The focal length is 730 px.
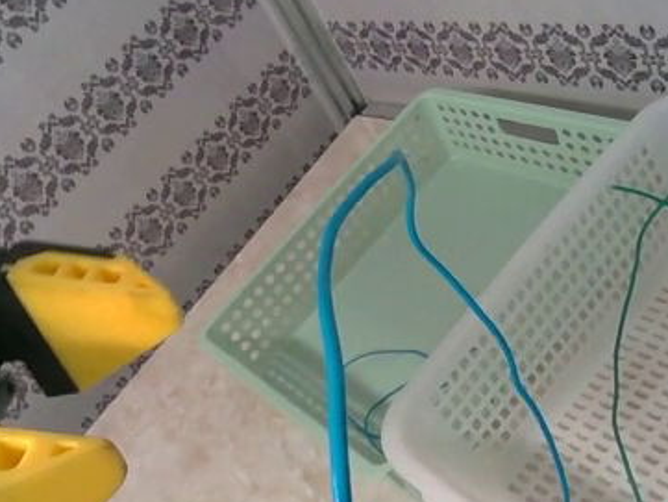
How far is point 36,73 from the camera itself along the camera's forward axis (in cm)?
71.6

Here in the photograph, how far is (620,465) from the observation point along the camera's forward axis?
46.8 cm

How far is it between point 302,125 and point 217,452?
0.45m

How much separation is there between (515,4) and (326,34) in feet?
0.94

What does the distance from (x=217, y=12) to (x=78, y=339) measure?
2.077 feet

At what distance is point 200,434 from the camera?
681mm

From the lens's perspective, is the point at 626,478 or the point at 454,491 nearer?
the point at 454,491

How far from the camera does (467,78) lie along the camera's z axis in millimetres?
800

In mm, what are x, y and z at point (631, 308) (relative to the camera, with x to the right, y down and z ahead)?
(223, 43, 537)

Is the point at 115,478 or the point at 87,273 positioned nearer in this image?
the point at 115,478

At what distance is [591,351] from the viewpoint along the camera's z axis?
0.53 metres

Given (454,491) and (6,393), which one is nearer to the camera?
(6,393)

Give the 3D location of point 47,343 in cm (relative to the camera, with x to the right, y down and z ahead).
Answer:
(-10.9, 3.5, 27.6)

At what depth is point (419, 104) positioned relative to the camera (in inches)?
28.62

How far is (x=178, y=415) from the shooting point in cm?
71.3

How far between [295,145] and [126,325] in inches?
27.41

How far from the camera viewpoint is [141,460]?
0.69 meters
